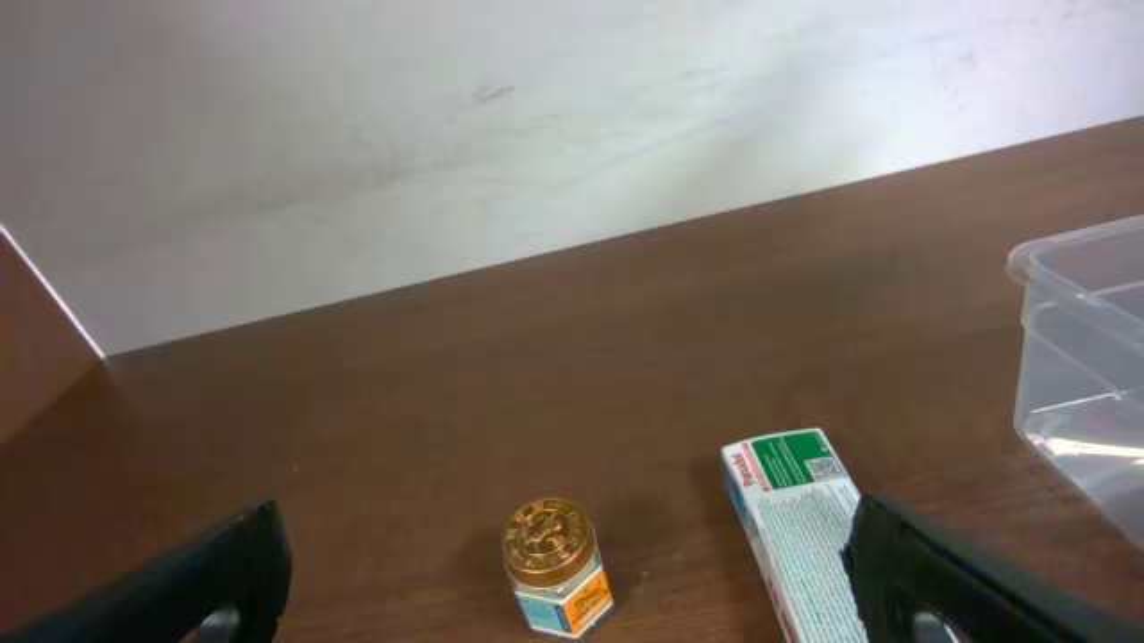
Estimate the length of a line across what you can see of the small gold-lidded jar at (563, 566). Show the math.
Actual size ≈ 3.8 cm
Edge pixels: (511, 581), (599, 557)
Apparent size = √((599 − 511)² + (581 − 557)²) = 91 px
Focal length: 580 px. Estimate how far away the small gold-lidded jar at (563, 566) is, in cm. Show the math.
Depth = focal length × actual size / apparent size = 580 × 3.8 / 91 = 24.2 cm
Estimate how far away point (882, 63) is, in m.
0.560
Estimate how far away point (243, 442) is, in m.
0.452
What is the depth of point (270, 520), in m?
0.090
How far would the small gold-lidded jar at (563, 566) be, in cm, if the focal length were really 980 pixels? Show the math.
Depth = focal length × actual size / apparent size = 980 × 3.8 / 91 = 40.9 cm
